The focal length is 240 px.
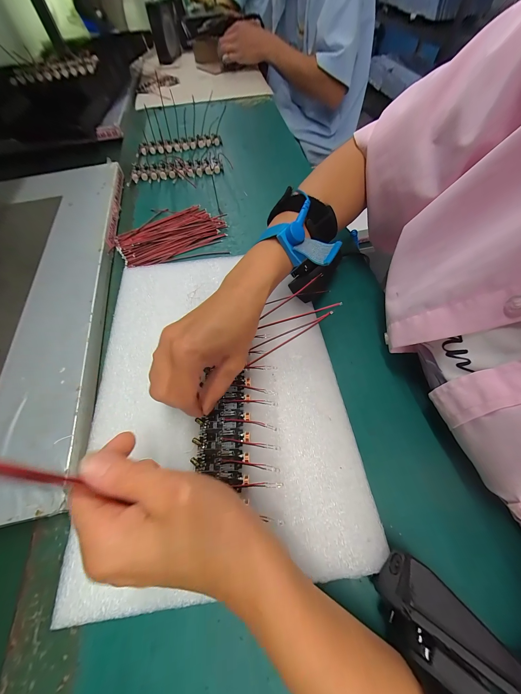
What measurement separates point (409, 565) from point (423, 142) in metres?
0.293

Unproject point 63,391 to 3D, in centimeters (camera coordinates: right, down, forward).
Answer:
(-17.6, 4.0, 21.8)

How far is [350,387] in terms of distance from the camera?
0.231 meters

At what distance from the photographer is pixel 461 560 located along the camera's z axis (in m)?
0.167

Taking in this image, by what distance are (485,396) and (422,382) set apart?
0.063 m

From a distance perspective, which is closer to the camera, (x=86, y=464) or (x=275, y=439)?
(x=86, y=464)

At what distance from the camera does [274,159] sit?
77.9 centimetres

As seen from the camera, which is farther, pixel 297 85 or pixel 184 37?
pixel 184 37

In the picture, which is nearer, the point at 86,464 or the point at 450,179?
the point at 86,464

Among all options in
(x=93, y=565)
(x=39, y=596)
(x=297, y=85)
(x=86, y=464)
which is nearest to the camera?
(x=93, y=565)

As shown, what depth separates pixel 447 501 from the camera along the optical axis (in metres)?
0.184

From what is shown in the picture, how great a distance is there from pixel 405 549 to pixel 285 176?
1.034 m

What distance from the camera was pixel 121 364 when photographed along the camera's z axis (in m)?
0.238

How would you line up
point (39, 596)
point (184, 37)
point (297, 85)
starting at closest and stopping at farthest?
point (39, 596)
point (297, 85)
point (184, 37)

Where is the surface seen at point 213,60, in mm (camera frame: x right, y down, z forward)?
(-149, -917, 779)

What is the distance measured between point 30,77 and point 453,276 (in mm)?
822

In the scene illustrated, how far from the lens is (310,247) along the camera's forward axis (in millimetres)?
199

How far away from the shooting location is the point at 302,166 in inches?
35.96

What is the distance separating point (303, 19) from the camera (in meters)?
0.691

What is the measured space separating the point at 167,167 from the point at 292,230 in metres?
0.387

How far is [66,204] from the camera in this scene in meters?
0.368

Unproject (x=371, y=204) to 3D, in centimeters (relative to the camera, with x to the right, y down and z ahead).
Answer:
(10.8, -13.9, 23.7)
